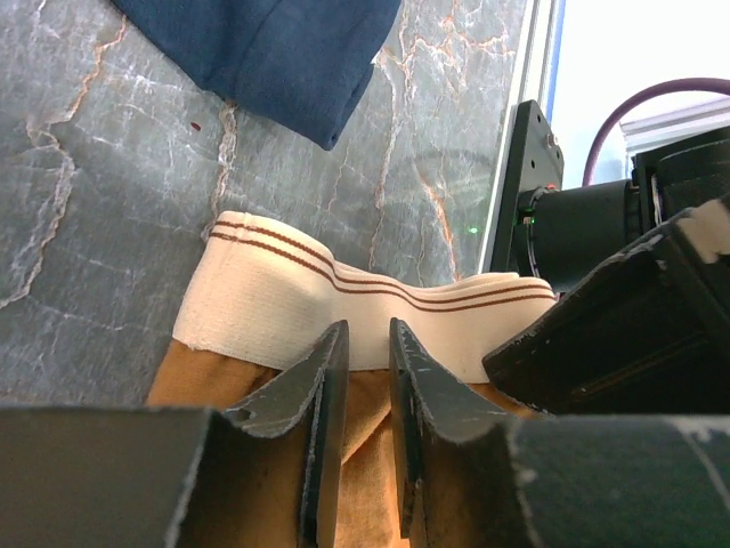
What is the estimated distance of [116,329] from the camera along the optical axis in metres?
0.105

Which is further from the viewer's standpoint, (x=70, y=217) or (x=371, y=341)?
(x=371, y=341)

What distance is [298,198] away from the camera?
151 millimetres

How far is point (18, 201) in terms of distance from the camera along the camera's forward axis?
92mm

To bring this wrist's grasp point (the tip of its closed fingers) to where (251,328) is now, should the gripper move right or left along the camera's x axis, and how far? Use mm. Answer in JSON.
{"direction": "left", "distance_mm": 32}

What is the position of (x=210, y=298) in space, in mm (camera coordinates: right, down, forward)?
(-43, 6, 120)

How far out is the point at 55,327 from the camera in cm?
9.6

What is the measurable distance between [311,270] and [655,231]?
0.303 feet

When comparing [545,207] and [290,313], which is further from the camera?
[545,207]

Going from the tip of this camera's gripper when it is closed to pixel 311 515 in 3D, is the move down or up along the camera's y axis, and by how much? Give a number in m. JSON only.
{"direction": "down", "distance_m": 0.028}

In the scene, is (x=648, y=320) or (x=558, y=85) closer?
(x=648, y=320)

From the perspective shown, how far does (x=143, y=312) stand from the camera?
11.0cm

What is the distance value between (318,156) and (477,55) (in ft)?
0.526

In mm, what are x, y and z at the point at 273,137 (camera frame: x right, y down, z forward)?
(-32, -45, 144)

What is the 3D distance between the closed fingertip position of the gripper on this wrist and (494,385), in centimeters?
4.8

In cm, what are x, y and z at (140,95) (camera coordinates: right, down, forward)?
(-5.9, -4.6, 11.3)

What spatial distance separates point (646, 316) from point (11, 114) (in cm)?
14.7

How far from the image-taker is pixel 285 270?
0.134 m

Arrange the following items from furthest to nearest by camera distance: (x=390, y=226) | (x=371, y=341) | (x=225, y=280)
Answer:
(x=390, y=226), (x=371, y=341), (x=225, y=280)

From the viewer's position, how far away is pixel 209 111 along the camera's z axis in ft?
0.418

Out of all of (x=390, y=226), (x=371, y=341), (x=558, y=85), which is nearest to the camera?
(x=371, y=341)

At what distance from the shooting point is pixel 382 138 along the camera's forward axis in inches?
7.44

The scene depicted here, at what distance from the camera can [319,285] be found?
14.4 cm

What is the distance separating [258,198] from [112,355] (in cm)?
6.1

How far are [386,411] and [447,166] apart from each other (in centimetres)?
13.2

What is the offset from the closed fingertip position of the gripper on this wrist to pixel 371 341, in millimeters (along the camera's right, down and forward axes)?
(2, 4, 6)

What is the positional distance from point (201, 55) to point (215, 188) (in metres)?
0.036
